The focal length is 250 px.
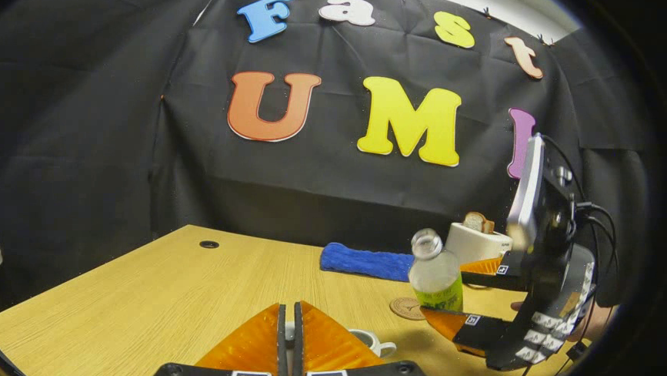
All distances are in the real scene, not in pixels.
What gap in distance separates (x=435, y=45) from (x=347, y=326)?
3.550 ft

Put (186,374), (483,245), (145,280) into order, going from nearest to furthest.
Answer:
1. (186,374)
2. (145,280)
3. (483,245)

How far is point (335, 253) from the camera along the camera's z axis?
63.6 centimetres

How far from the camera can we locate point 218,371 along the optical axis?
56 mm

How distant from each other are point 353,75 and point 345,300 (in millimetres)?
772

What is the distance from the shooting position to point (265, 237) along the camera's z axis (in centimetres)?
73.8

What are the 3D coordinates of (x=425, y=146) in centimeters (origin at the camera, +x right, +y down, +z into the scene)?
(30.0, -15.4, 74.5)

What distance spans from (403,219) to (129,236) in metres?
0.913

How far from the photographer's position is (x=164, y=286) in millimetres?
309

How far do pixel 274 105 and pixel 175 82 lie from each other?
0.410 meters

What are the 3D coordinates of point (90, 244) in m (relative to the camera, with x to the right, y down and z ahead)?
(-0.732, 0.183, 0.454)

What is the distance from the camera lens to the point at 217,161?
728 millimetres

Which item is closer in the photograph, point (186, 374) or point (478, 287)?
point (186, 374)

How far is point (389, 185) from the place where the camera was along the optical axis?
0.740 meters

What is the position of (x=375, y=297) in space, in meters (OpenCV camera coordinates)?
(0.093, 0.244, 0.444)

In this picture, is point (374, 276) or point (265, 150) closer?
point (374, 276)

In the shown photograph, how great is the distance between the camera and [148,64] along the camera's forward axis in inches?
23.18

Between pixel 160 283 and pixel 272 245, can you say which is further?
pixel 272 245

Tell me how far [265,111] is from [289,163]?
229 millimetres

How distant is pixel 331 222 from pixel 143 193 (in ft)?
2.154

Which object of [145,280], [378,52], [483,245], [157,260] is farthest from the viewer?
[378,52]

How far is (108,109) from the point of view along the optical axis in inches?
18.96

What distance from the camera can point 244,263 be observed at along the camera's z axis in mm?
499
